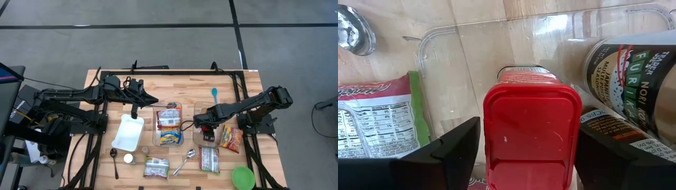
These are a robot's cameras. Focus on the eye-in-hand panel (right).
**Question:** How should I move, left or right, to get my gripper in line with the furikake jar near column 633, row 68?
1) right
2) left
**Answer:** 1)

